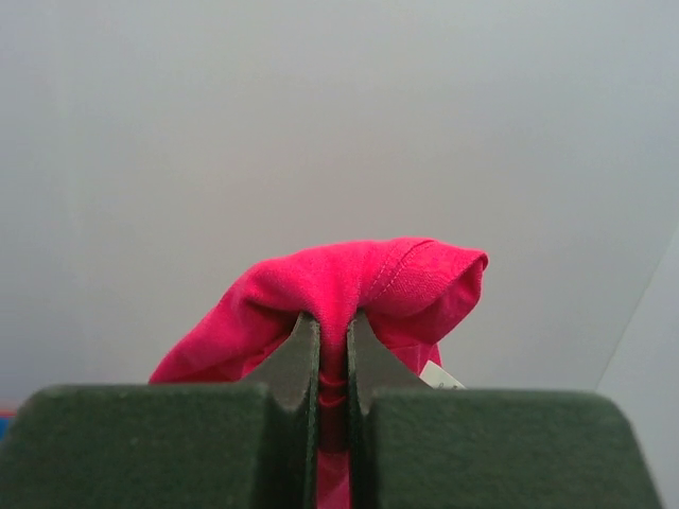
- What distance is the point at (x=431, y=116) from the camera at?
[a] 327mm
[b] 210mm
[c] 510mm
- c
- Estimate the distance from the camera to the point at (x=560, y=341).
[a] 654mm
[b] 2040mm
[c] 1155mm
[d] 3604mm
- a
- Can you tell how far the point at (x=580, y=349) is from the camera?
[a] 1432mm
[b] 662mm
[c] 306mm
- b
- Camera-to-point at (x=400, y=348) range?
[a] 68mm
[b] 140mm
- b
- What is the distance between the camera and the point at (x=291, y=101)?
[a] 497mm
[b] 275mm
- a
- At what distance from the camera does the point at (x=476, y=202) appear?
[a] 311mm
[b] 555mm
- b
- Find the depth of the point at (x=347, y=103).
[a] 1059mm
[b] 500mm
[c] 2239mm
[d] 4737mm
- b
